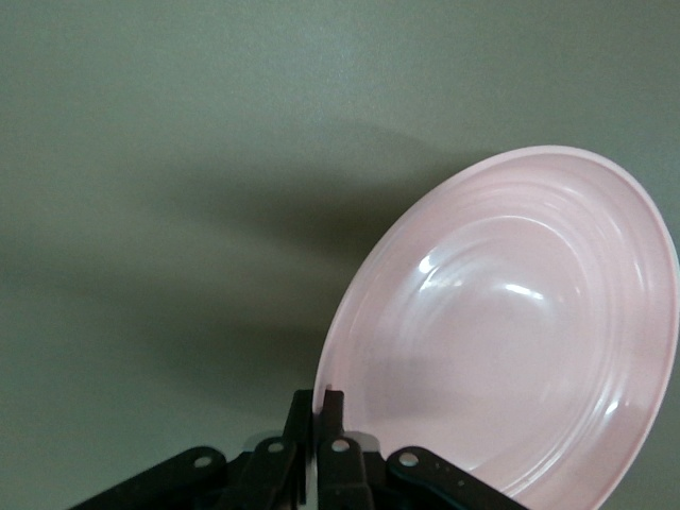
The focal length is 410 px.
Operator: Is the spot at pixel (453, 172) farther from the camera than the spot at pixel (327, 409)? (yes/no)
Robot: yes
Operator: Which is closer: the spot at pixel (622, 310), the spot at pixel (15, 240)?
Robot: the spot at pixel (622, 310)
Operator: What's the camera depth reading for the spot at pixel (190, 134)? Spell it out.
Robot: nine inches
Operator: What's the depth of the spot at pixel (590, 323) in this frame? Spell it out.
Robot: eight inches
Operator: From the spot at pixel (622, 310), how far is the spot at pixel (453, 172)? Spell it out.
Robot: five inches
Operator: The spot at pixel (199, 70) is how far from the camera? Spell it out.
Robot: nine inches
